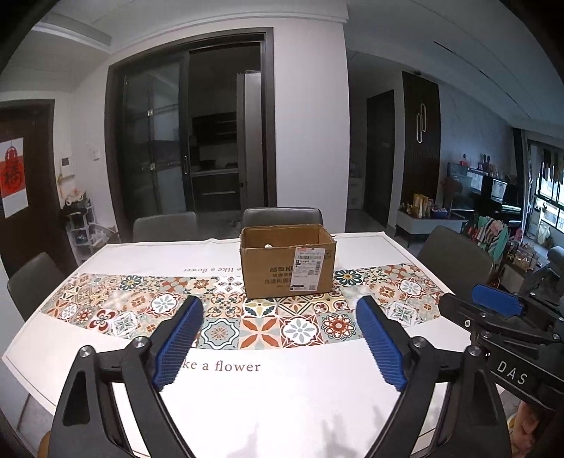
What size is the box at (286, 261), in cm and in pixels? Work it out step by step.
Real size ≈ 22.8 cm
Edge pixels: (241, 263), (334, 259)
Apparent size = √((334 − 241)² + (263 − 259)²) = 93 px
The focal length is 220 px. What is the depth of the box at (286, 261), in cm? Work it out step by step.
Depth = focal length × real size ÷ apparent size = 220 × 22.8 ÷ 93 = 53.9 cm
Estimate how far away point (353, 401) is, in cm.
28.0
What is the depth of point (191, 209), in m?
1.765
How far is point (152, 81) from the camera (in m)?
1.277
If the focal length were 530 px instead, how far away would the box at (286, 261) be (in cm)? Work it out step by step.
Depth = focal length × real size ÷ apparent size = 530 × 22.8 ÷ 93 = 129.9 cm
